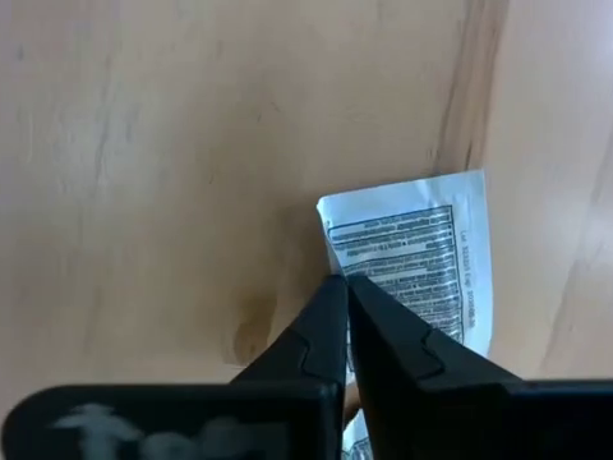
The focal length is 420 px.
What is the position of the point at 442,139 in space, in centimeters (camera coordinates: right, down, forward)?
(3.5, -2.3, 10.6)

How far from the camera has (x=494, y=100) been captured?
108 millimetres

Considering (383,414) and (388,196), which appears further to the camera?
(388,196)

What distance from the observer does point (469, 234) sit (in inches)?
4.37

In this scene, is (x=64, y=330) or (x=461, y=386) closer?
(x=461, y=386)

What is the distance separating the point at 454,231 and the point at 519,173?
0.025 meters

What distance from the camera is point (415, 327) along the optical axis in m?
0.076

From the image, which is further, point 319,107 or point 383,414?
point 319,107

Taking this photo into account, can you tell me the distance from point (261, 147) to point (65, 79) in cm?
4.3

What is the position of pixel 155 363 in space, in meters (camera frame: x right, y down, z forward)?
(-0.037, 0.032, 0.101)

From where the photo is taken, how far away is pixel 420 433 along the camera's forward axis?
5.9cm

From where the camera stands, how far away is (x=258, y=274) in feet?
0.337

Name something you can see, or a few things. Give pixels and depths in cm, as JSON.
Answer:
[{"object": "packet", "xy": [337, 249], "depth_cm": 10.4}]

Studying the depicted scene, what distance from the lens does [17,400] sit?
96 mm

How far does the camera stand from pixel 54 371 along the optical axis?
0.097 metres

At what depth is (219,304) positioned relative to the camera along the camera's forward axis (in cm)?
10.2

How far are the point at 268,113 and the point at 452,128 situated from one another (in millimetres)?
48

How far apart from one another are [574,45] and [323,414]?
12.2 centimetres
